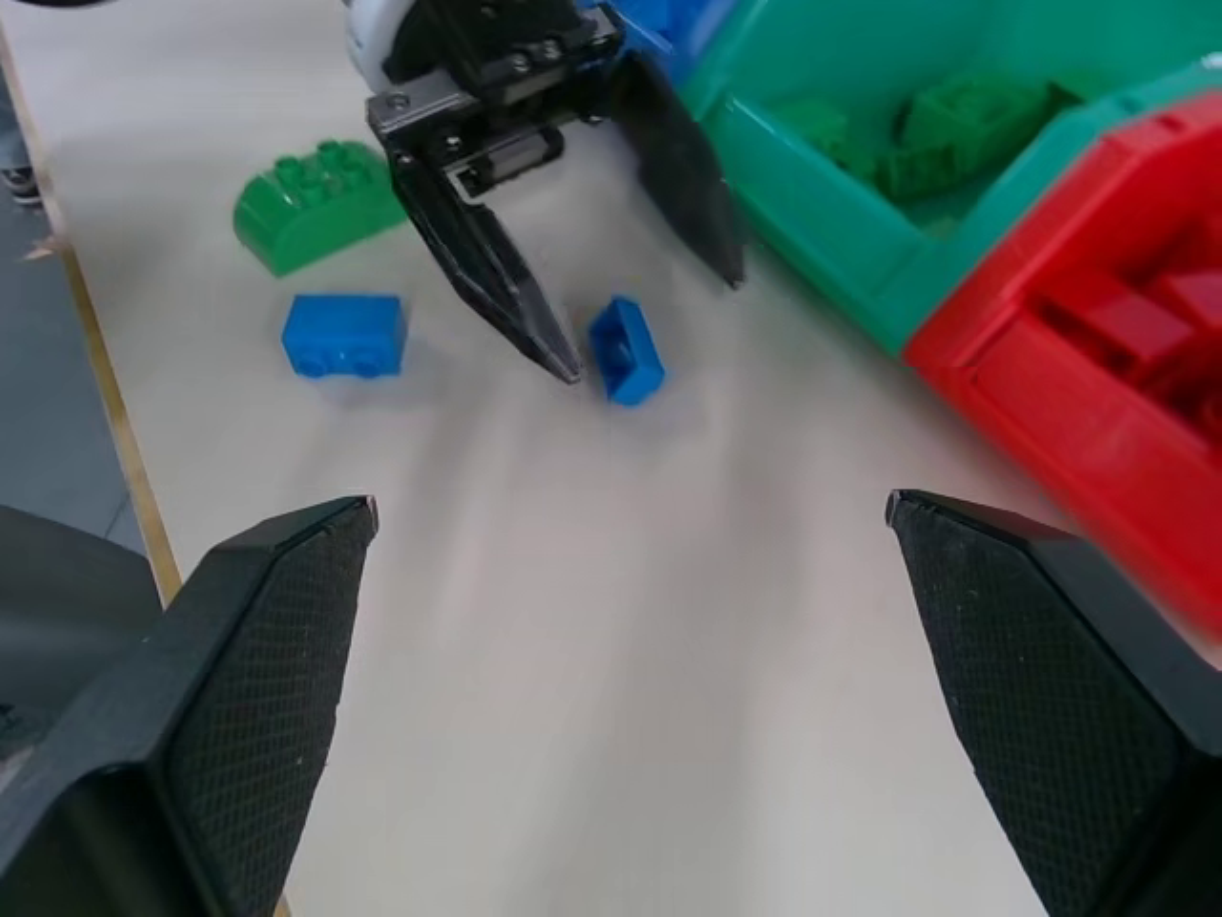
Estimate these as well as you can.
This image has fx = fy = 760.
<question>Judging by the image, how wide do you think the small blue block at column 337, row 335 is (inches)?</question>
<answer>0.9 in</answer>
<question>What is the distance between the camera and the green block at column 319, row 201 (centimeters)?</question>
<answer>24.6 cm</answer>
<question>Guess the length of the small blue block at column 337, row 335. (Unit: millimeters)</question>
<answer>34 mm</answer>
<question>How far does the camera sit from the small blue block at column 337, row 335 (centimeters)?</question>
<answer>21.4 cm</answer>
